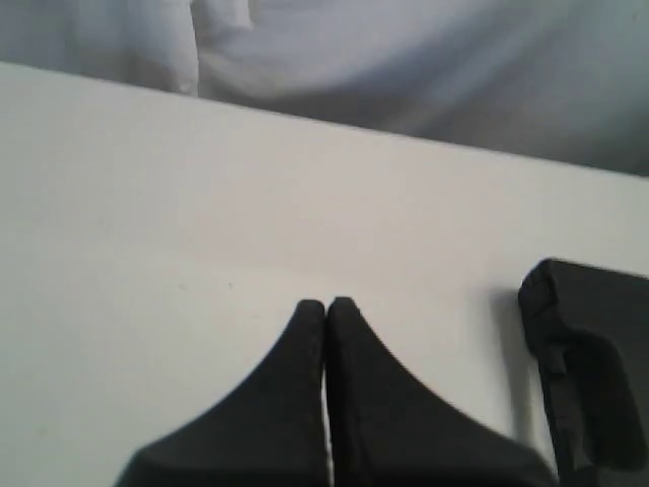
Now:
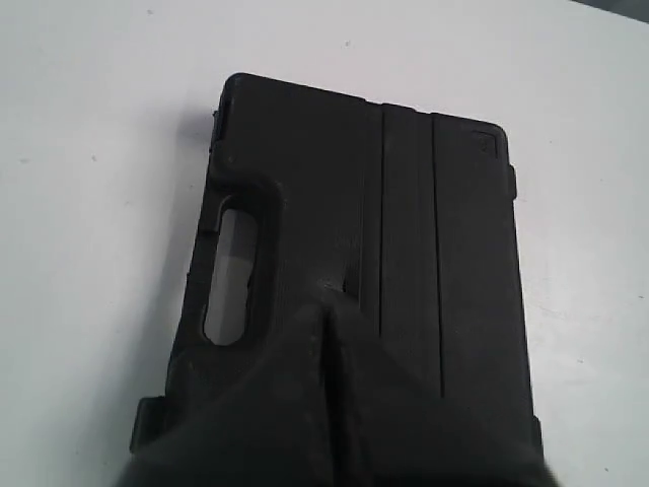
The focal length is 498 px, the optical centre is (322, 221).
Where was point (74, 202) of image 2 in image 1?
[214, 316]
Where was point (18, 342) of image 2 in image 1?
[170, 424]
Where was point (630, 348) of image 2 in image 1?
out of view
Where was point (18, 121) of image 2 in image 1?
[176, 259]
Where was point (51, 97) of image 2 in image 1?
[199, 243]
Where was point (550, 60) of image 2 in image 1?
[586, 210]
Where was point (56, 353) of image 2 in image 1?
hidden
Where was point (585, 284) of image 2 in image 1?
out of view
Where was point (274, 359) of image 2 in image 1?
on the gripper
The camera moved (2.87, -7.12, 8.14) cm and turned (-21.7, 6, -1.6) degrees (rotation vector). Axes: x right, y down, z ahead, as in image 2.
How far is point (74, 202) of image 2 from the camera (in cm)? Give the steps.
In image 1: (214, 316)
Lens distortion: small
Without the rotation = (214, 316) rotated by (21.7, -6, 1.6) degrees = (157, 121)
Disparity in x = 157 - 74 = 83 px
Pixels from centre = 157 - 322 = -165 px
Depth = (focal length * move right - pixels from centre * move ahead) / disparity = (498 * 2.87 - (-165) * 8.14) / 83 = (1429.26 - (-1343.1)) / 83 = 2772.36 / 83 = 33.4 cm
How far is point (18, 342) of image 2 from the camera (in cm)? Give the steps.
In image 1: (170, 424)
Lens distortion: small
Without the rotation = (170, 424) rotated by (21.7, -6, 1.6) degrees = (121, 224)
Disparity in y = 224 - 342 = -118 px
Pixels from centre = 224 - 221 = 3 px
Depth = (focal length * move down - pixels from centre * move ahead) / disparity = (498 * (-7.12) - 3 * 8.14) / (-118) = (-3545.76 - 24.42) / (-118) = -3570.18 / (-118) = 30.3 cm
